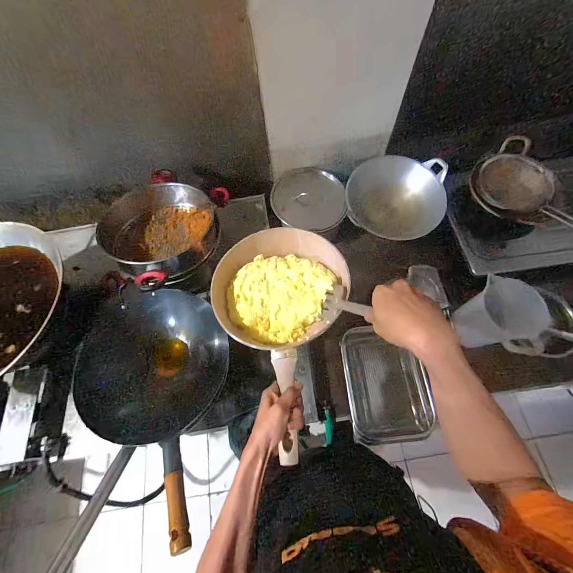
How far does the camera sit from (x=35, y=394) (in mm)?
829

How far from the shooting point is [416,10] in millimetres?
623

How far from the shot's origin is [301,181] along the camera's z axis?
0.90 metres

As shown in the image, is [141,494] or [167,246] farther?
[141,494]

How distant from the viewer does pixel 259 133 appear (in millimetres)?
1045

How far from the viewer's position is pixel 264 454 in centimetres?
44.8

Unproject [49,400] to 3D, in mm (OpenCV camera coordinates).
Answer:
(-699, 336, 832)

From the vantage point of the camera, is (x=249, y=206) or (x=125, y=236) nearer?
(x=125, y=236)

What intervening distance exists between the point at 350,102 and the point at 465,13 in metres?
0.30

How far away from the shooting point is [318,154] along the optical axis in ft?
3.19

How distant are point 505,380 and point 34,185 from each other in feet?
5.46

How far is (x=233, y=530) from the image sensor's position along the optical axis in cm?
39.9

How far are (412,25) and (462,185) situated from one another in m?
0.44

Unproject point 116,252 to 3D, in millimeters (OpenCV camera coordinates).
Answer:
(-521, -104, 865)

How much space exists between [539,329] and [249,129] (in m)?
1.08

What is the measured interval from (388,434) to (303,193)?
75.2 cm

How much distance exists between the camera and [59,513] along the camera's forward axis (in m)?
1.26

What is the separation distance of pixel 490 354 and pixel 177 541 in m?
0.86

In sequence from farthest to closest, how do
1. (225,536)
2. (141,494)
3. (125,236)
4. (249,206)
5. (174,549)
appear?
(141,494)
(249,206)
(125,236)
(174,549)
(225,536)

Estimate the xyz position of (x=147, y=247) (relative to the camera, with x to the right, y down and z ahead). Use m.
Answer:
(-0.442, -0.126, 0.902)

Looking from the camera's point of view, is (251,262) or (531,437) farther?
(531,437)

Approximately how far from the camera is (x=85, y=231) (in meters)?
1.08

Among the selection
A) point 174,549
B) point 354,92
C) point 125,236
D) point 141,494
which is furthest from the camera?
point 141,494
